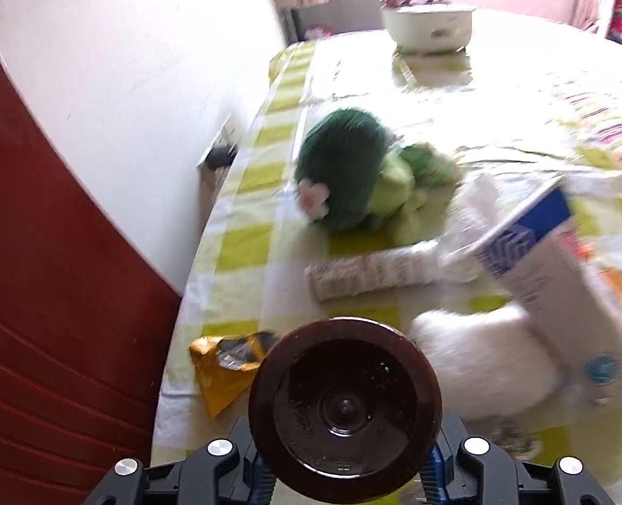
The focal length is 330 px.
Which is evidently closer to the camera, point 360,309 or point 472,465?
point 472,465

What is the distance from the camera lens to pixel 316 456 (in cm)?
7.0

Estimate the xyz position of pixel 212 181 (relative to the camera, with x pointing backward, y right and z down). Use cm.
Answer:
(-74.3, -23.7, -17.3)

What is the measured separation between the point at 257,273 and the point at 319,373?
221 millimetres

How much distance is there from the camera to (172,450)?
0.203m

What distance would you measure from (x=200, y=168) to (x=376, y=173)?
1.828ft

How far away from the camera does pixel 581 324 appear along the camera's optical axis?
0.417 ft

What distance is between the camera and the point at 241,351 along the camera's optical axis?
19.8 centimetres

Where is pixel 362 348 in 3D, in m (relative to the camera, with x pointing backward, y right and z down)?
(-0.075, 0.012, 0.023)

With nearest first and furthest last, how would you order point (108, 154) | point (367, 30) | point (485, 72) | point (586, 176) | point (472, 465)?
1. point (472, 465)
2. point (586, 176)
3. point (108, 154)
4. point (485, 72)
5. point (367, 30)

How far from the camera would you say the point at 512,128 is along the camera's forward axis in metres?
0.359

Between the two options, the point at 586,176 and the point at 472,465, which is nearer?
the point at 472,465

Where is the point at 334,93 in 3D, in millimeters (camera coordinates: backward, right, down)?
(-516, 33, -278)

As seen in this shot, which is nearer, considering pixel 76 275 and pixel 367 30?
pixel 76 275

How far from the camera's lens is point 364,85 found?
20.44 inches

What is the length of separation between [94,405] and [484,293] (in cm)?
33.1

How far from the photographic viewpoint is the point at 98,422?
0.202 metres

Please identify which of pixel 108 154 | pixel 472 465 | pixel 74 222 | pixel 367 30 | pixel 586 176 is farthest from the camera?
pixel 367 30

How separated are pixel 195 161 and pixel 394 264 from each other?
592mm

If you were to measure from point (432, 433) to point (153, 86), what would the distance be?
0.685 m

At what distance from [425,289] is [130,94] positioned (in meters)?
0.564

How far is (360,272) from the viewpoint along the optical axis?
0.232 metres

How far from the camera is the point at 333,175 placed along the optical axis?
242 mm
